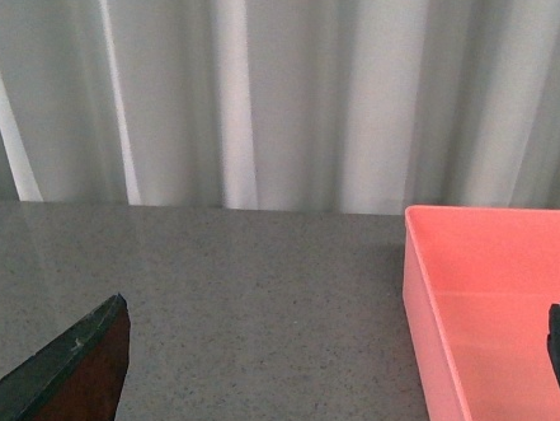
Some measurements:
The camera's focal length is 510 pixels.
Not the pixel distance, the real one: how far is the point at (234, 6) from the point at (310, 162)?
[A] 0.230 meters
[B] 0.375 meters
A

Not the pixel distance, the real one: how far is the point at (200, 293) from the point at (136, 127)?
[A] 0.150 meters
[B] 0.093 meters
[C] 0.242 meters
C

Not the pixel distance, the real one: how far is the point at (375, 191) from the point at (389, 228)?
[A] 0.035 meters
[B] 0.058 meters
B

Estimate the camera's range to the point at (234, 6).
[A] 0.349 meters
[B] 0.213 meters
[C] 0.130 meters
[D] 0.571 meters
D

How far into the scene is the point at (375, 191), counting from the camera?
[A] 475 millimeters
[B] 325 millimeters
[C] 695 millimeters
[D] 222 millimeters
C

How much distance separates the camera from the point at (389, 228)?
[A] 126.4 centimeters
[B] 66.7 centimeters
B

